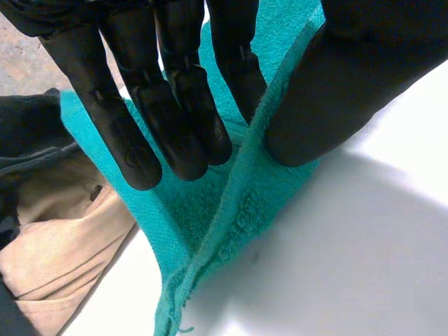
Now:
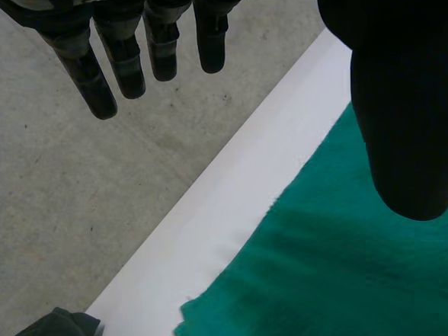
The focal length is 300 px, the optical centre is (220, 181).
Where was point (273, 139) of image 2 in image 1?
out of view
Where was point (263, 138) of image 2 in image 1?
out of view
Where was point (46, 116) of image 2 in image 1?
out of view
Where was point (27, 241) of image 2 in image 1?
[10, 53]
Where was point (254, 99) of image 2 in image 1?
out of view
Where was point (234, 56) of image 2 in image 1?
out of view
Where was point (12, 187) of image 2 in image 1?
out of view
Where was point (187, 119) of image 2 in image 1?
out of view
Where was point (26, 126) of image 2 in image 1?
out of view
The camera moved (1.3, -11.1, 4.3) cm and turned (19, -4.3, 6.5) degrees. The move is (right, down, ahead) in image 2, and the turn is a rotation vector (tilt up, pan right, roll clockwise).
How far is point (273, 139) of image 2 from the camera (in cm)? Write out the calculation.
In image 1: out of view, so can't triangulate
Depth ~ 47.5 cm
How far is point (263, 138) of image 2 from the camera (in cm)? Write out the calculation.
In image 1: out of view, so can't triangulate
Depth ~ 52.2 cm
